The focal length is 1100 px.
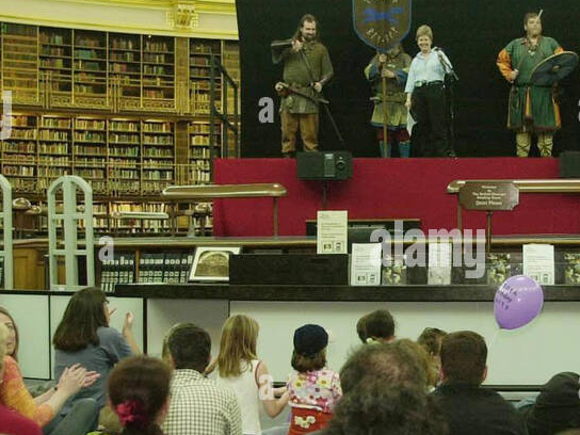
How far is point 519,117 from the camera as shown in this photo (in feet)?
34.3

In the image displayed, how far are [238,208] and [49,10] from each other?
6.16 meters

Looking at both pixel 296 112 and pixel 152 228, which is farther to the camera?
pixel 152 228

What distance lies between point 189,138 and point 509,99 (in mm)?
5969

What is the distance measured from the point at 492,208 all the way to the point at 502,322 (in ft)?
4.65

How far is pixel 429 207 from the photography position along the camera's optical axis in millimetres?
9962

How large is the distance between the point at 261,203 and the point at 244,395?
236 inches

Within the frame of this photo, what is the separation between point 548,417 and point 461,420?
0.73 metres

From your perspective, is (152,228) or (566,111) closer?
(566,111)

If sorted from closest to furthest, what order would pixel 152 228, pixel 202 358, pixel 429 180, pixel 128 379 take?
pixel 128 379
pixel 202 358
pixel 429 180
pixel 152 228

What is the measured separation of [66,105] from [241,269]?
28.8 ft

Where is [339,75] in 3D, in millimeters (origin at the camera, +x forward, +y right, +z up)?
(11167, 506, 1418)

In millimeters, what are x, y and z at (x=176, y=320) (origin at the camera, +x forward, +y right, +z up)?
(7012, -704, -649)

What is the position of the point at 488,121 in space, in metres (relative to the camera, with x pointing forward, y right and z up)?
(11.06, 2.00, 0.98)

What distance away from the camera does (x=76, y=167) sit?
49.2ft

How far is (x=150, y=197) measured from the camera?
1455 cm

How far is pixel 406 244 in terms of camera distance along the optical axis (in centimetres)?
655

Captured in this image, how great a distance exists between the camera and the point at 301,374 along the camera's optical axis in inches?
160

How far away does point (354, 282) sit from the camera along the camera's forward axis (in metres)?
6.47

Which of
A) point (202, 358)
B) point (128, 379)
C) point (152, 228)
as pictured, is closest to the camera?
point (128, 379)

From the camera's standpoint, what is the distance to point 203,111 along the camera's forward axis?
15395 millimetres

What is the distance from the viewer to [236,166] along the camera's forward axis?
10.3 metres

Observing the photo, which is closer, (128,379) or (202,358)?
(128,379)
